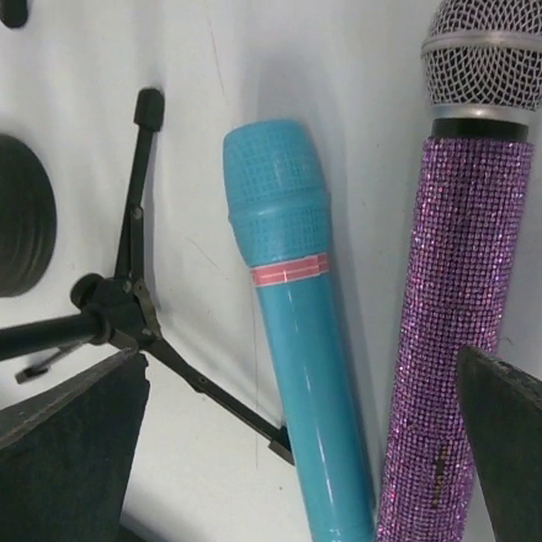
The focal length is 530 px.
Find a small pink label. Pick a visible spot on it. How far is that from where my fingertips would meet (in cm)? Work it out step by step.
Where the fingertips would meet: at (300, 358), depth: about 14.9 cm
Small pink label: at (274, 274), depth: about 23.3 cm
Forward = object depth - fingertip depth = 23.3 - 14.9 = 8.4 cm
Right of the fingertips: about -1.2 cm
Down from the fingertips: about -2.7 cm
Straight-line distance = sqrt(forward^2 + right^2 + down^2) = sqrt(8.4^2 + (-1.2)^2 + (-2.7)^2) = 8.9 cm
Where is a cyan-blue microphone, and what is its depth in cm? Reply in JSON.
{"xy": [274, 177], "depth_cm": 22.4}
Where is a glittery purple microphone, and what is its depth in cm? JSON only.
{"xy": [492, 48], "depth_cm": 17.6}
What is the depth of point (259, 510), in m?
0.299
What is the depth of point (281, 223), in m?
0.226
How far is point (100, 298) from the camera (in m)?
0.276
